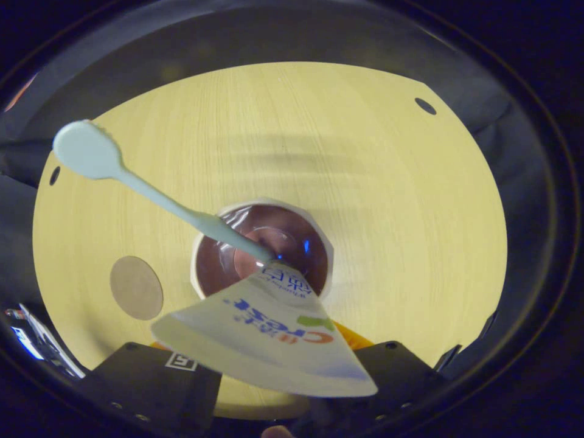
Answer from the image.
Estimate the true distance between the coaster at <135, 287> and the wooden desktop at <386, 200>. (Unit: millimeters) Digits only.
340
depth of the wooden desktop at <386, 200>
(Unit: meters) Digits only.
0.22
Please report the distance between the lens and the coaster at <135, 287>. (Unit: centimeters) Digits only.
17
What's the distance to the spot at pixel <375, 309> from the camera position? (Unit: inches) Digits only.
8
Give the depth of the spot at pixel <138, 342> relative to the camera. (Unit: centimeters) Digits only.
15
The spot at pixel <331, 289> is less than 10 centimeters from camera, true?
No.
